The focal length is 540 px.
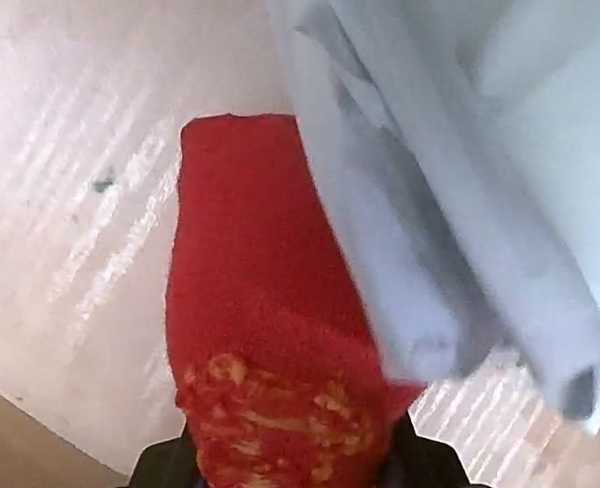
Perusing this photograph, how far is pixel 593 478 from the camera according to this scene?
0.496 feet

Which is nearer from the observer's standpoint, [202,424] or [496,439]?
[202,424]

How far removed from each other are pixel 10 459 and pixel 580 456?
6.93 inches

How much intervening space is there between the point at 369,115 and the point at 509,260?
0.028 m

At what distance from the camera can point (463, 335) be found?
0.252 ft

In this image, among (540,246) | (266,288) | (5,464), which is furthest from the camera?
(5,464)

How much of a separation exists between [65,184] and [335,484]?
108mm

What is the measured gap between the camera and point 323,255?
0.095m

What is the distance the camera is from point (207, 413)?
0.086 metres

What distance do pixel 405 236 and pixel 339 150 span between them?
0.049 ft

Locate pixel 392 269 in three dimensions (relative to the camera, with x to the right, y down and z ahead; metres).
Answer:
(0.013, 0.004, 0.075)

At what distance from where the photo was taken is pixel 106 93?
0.463 feet

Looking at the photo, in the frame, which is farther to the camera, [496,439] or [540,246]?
[496,439]

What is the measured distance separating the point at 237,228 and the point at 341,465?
46 mm

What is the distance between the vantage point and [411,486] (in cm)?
8.0

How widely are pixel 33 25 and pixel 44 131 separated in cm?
3.4

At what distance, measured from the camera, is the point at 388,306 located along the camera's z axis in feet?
0.251

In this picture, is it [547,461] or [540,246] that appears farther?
[547,461]

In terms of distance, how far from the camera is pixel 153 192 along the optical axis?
143 mm

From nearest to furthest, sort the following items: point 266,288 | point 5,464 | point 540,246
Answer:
1. point 540,246
2. point 266,288
3. point 5,464

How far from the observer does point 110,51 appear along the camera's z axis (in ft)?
0.460

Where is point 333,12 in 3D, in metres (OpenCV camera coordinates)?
(0.005, -0.032, 0.070)

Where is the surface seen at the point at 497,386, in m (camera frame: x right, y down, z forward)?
(0.058, 0.042, 0.149)
